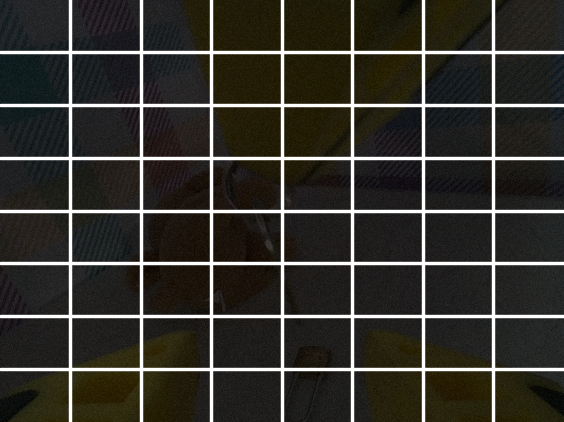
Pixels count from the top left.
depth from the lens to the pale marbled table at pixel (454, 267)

That's 40.5 cm.

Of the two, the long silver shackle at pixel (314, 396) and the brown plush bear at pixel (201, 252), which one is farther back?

It would be the brown plush bear.

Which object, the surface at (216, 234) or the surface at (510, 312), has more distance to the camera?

the surface at (216, 234)

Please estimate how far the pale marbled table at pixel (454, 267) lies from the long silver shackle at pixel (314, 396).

It comes to 21.1 cm.

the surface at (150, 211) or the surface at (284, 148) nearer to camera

The surface at (284, 148), by the look of it.

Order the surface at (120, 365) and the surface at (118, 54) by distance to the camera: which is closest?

Should be the surface at (120, 365).

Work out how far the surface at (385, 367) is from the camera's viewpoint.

7.8 cm from the camera.

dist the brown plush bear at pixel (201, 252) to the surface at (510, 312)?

Just about 29.8 cm.

